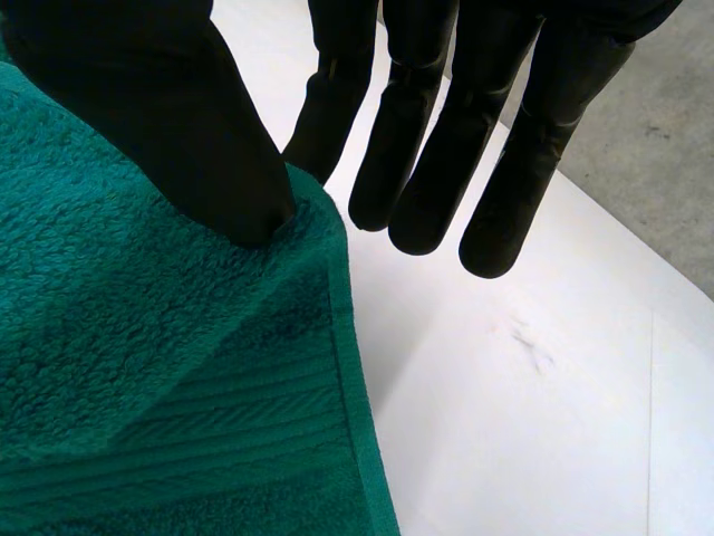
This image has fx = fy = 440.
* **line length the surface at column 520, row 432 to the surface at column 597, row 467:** 5.9 cm
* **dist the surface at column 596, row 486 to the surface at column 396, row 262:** 17.8 cm
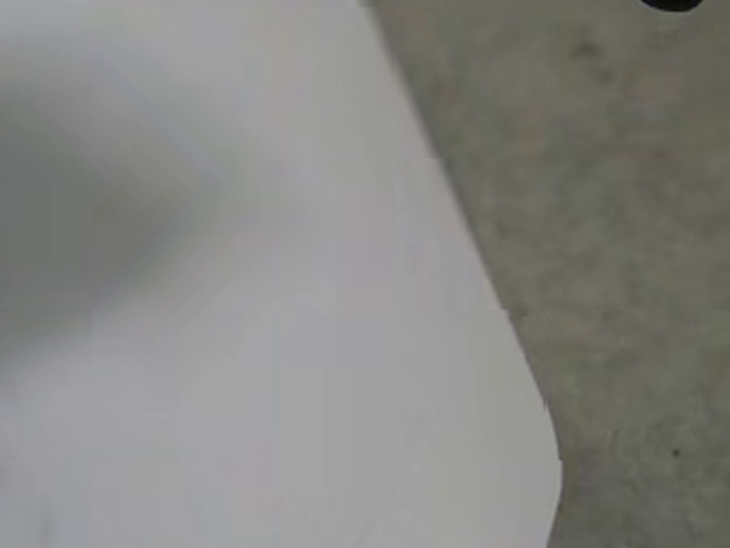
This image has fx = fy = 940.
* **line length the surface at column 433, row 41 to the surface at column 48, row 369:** 36.1 cm
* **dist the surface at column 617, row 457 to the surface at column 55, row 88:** 44.5 cm
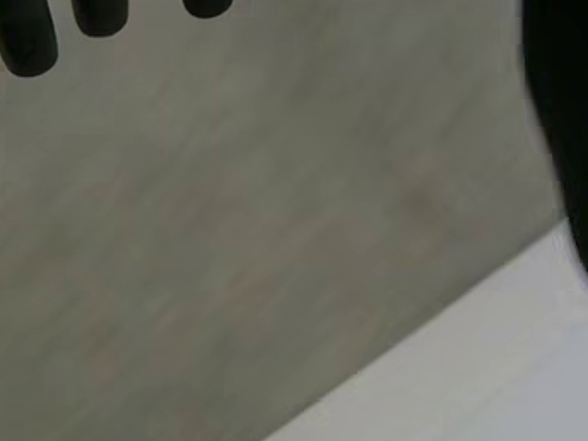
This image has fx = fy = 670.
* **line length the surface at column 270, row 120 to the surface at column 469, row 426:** 31.3 cm
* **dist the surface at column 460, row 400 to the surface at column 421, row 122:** 28.3 cm
